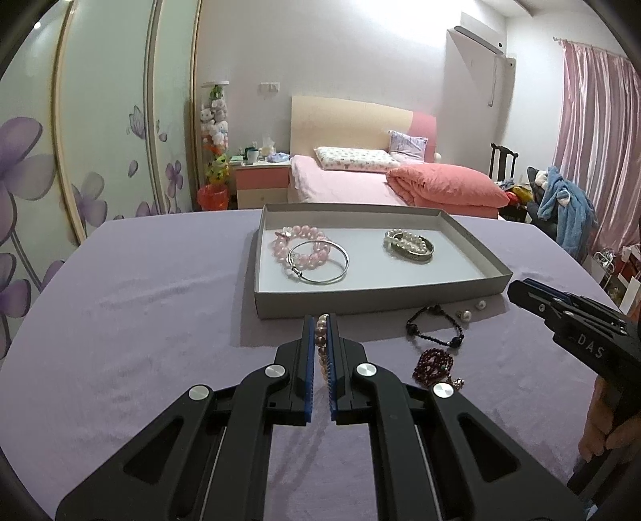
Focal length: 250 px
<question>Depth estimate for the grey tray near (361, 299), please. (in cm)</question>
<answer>22.9 cm</answer>
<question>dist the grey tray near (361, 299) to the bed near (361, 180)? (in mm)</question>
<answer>1546 mm</answer>
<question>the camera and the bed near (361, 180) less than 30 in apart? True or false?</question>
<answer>False</answer>
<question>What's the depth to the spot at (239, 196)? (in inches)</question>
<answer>76.4 in</answer>
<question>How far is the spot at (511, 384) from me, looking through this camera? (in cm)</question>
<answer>16.6 cm</answer>
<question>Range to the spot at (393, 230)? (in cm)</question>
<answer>38.4 cm</answer>
